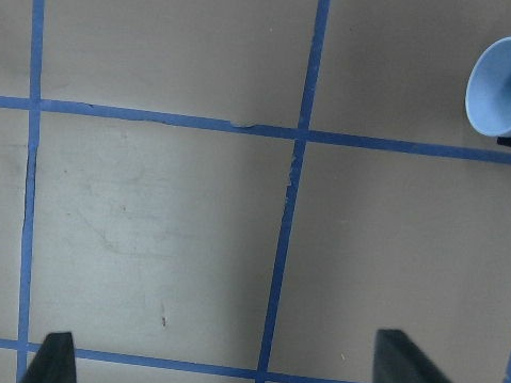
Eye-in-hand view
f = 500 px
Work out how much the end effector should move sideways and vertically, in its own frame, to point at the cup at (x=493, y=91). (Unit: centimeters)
Right 23.6 centimeters and up 9.1 centimeters.

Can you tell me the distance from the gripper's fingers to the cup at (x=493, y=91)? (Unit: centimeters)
Roughly 38.0 centimeters.

